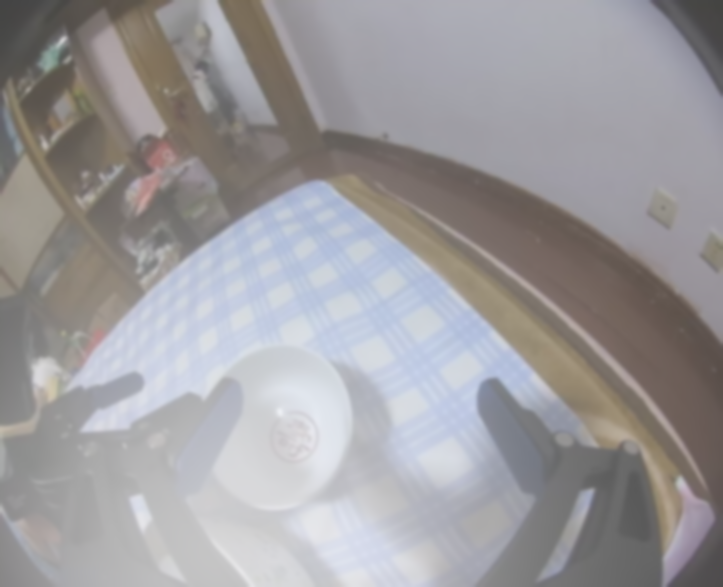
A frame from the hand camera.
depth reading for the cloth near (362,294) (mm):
268
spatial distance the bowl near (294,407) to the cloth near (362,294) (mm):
123
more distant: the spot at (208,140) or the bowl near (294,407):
spot at (208,140)
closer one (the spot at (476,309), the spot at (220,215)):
spot at (476,309)
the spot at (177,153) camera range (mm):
1272
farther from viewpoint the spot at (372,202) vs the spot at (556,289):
spot at (556,289)
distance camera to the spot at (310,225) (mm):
373
